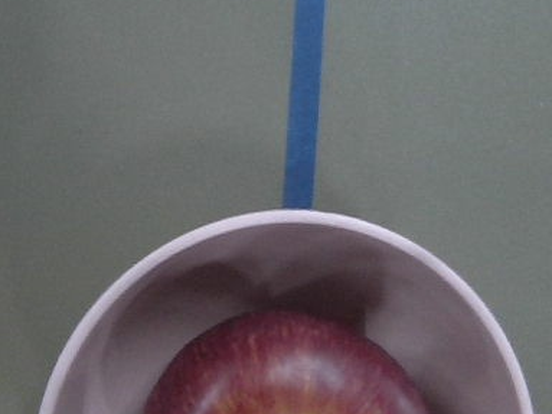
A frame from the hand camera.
Quick one: depth of the spot at column 180, row 214?
0.216 m.
Does the spot at column 510, row 194 lie beyond 0.09 m of the camera?
Yes.
What distance separates the spot at column 189, row 241 from the camera?
0.163 m.
Say the depth of the spot at column 480, row 273.
0.223 m.
What's the depth of the spot at column 255, row 387 in this frame?
0.164 m.
Does the spot at column 343, row 260 or the spot at column 304, row 36 sit farther from the camera?
The spot at column 304, row 36.
